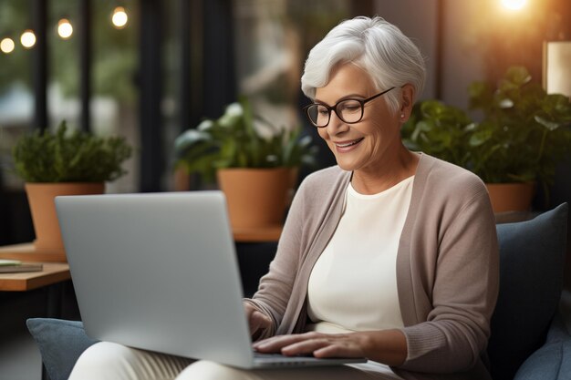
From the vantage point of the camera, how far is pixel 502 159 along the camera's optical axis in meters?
2.77

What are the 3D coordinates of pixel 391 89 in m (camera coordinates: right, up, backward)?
(0.24, 0.23, -1.97)

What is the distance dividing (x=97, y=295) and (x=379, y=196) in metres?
0.69

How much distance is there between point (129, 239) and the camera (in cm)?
161

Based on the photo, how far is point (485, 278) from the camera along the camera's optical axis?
1.82m

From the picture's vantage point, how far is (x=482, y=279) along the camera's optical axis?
182cm

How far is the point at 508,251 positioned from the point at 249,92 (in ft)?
18.7

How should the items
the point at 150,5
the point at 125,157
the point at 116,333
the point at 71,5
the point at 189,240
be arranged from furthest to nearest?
the point at 150,5
the point at 71,5
the point at 125,157
the point at 116,333
the point at 189,240

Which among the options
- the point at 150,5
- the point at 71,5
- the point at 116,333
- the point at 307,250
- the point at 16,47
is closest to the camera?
the point at 116,333

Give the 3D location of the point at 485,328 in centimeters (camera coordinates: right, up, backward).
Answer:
(42, -29, -182)

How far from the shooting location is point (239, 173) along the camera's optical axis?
3617 mm

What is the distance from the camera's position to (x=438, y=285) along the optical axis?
73.8 inches

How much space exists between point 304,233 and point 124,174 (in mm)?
1086

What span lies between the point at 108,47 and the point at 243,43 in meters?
2.60

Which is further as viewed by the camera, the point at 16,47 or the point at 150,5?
the point at 150,5

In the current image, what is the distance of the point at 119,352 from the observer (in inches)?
68.8

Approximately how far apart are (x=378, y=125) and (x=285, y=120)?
571 cm

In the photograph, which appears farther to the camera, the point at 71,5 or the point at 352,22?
the point at 71,5

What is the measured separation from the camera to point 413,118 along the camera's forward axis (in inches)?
121

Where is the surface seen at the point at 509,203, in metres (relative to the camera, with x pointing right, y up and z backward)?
(0.71, -0.04, -2.77)

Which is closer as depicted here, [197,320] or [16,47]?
[197,320]

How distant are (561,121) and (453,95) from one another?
108 cm

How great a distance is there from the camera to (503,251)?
2221mm
